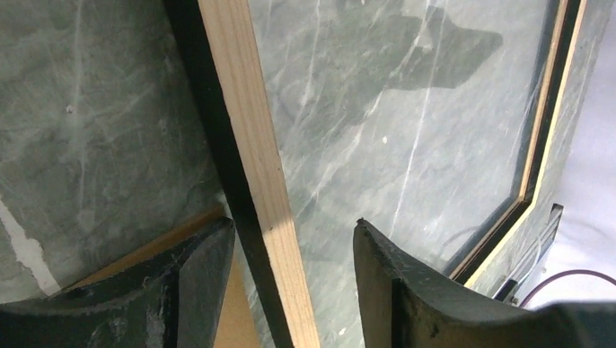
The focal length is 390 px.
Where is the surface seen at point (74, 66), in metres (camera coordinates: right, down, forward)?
(-0.061, -0.028, 0.101)

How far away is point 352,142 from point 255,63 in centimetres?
8.5

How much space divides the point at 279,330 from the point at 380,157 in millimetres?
105

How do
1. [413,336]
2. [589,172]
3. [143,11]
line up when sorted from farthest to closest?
[589,172]
[143,11]
[413,336]

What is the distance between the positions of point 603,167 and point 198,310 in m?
0.694

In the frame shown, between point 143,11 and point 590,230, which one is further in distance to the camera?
point 590,230

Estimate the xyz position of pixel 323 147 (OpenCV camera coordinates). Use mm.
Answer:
(7, -12, 181)

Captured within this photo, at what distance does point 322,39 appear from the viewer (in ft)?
0.516

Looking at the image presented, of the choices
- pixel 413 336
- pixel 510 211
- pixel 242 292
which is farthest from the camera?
pixel 510 211

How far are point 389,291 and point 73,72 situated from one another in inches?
3.80

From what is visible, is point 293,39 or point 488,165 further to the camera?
point 488,165

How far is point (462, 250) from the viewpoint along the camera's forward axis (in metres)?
0.374

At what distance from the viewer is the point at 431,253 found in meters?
0.319

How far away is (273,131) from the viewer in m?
0.135

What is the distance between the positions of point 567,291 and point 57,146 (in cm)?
87.8

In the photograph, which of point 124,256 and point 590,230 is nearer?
point 124,256

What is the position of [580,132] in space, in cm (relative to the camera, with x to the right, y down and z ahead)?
(42.0, -6.4, 59.5)

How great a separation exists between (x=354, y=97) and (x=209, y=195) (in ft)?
0.272

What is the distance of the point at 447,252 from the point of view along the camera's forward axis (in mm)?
346

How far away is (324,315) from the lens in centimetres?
23.3

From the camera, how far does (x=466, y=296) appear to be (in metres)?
0.077

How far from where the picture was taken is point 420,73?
0.712 feet

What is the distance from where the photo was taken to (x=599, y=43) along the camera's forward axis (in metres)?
0.474
